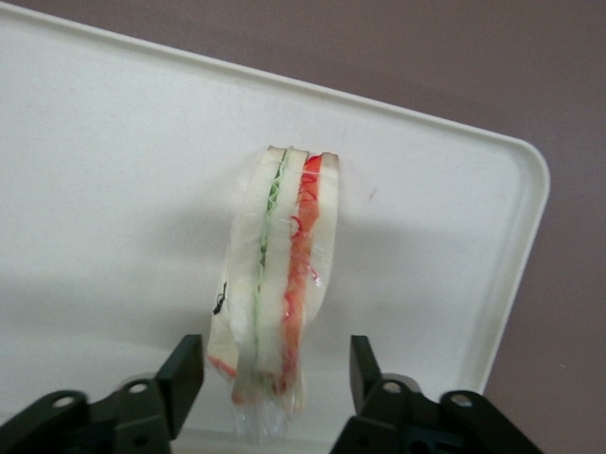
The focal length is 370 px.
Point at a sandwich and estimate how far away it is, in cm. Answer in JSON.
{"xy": [278, 274], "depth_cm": 18.0}
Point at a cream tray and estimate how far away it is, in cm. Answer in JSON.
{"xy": [115, 188], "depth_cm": 22.1}
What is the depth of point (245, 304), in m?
0.177
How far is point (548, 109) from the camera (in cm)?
25.0
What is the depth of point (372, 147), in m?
0.238
